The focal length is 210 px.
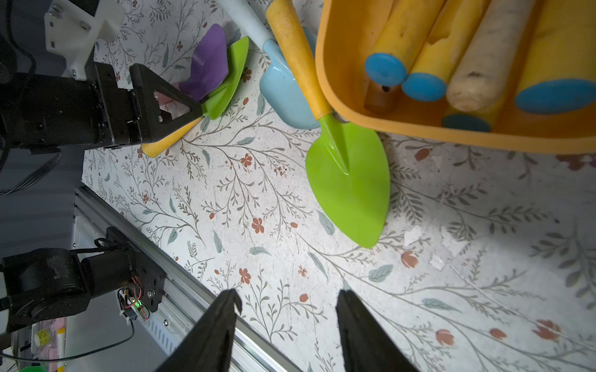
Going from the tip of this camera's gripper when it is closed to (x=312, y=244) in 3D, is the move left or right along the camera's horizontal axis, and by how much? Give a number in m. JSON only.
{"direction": "right", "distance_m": 0.024}

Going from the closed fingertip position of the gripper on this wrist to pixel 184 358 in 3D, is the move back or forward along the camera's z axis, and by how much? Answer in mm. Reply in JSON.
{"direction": "back", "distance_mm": 37}

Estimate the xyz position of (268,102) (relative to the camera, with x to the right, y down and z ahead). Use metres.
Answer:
(-0.022, -0.080, 0.226)

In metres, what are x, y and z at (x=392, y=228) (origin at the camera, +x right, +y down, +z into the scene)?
(0.089, 0.037, 0.178)

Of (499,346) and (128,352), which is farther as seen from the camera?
(128,352)

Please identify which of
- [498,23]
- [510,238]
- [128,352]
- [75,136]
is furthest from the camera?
[128,352]

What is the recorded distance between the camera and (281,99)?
225 mm

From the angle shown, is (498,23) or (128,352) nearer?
(498,23)

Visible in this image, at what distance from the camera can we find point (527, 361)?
0.457 feet

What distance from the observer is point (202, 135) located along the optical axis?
0.971ft

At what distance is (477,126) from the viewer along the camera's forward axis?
120 mm

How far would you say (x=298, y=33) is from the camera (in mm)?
188

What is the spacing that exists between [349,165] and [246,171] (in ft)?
0.413

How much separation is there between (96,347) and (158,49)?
63.1 centimetres

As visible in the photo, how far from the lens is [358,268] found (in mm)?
193

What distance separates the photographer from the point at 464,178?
15.4cm

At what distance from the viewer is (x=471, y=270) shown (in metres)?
0.153

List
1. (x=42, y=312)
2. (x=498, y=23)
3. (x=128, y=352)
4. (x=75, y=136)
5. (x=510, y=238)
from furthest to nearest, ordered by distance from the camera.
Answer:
(x=128, y=352) > (x=42, y=312) > (x=75, y=136) > (x=510, y=238) > (x=498, y=23)

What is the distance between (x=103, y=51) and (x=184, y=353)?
62.3cm

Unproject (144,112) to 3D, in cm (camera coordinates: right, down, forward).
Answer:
(-14.5, -6.6, 21.1)

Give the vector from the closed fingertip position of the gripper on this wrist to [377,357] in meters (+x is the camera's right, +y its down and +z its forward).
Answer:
(0.025, -0.004, -0.036)

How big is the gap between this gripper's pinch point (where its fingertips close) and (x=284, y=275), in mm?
144

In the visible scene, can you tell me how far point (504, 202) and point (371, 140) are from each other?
97 millimetres

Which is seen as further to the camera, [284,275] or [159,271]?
[159,271]

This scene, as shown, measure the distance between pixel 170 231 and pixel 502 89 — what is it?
1.290 ft

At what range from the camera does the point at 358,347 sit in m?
0.071
